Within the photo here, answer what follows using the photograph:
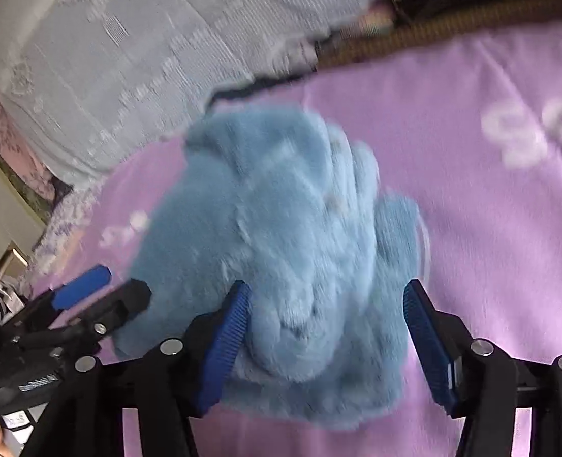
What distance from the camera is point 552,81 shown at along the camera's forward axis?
17.4 cm

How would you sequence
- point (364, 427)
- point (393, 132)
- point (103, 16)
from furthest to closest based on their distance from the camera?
point (103, 16) > point (393, 132) > point (364, 427)

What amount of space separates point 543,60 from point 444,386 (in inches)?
12.23

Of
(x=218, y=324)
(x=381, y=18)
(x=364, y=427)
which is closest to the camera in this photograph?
(x=218, y=324)

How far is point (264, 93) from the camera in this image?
522 mm

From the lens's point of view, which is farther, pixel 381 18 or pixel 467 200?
pixel 381 18

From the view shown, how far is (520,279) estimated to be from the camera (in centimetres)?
12.9

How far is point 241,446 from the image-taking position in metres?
0.15

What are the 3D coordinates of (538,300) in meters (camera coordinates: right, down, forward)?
(0.127, 0.040, 0.116)

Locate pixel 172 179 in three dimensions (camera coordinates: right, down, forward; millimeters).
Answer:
(-190, -81, 518)

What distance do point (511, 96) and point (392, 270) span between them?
19.2 centimetres

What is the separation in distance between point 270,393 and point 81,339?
98 millimetres

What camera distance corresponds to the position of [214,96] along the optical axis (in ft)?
2.27

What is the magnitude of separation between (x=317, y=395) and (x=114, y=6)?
0.86 meters

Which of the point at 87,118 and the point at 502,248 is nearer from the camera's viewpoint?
the point at 502,248

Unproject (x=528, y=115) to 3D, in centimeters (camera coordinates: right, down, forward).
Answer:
(19.4, -8.9, 18.0)

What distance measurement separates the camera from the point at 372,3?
43.7 cm

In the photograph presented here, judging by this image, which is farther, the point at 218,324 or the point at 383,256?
the point at 383,256

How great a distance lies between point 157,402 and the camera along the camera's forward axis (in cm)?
6.1

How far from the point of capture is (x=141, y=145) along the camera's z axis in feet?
2.76

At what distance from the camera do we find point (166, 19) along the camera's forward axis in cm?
56.6

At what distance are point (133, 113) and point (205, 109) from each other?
23.4cm

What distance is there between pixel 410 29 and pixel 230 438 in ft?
2.00
